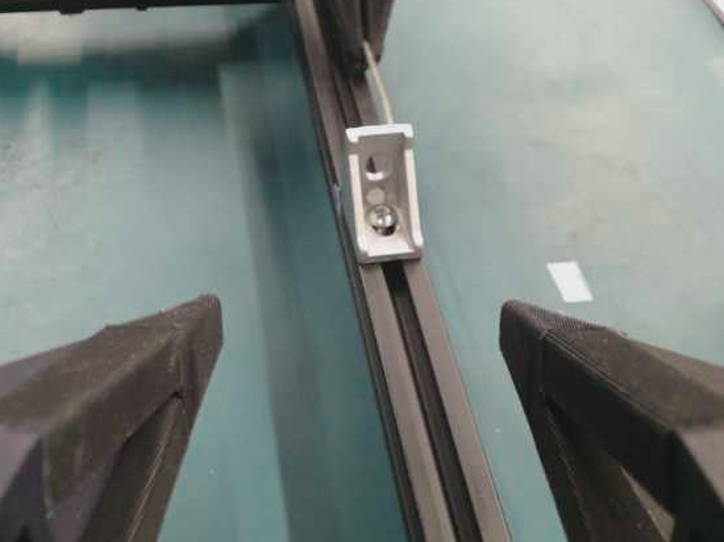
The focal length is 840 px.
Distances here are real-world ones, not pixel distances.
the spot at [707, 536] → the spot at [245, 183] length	24.3 centimeters
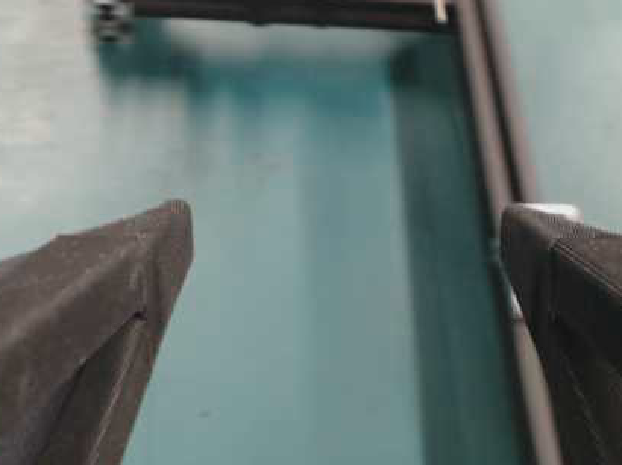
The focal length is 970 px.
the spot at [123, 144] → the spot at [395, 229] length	12.0 centimeters
